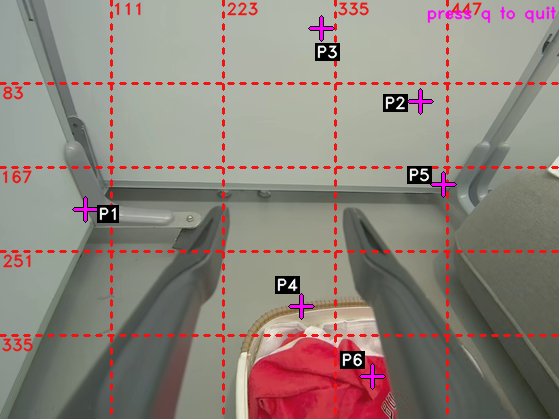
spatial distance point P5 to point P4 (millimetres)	651
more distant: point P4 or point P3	point P3
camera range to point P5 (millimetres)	829
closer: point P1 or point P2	point P1
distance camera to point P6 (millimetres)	385
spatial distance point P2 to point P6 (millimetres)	571
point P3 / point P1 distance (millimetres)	560
